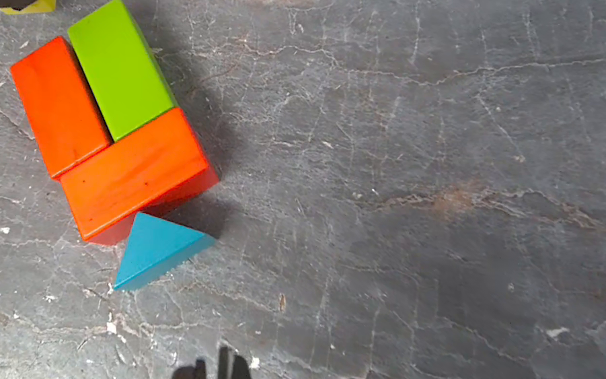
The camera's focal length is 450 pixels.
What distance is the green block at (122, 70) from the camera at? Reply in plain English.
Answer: Roughly 7.3 inches from the viewpoint.
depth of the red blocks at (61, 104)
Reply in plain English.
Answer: The depth is 7.2 inches.
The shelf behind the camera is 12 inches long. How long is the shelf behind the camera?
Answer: The shelf is 12 inches long.
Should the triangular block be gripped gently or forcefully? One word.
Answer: Gently
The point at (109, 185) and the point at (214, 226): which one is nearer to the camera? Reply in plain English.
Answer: That's the point at (109, 185).
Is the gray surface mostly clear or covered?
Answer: The gray surface is mostly clear.
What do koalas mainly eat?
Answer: Koalas mainly eat eucalyptus leaves.
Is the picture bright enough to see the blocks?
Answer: Yes, the lighting is bright enough to see the blocks clearly.
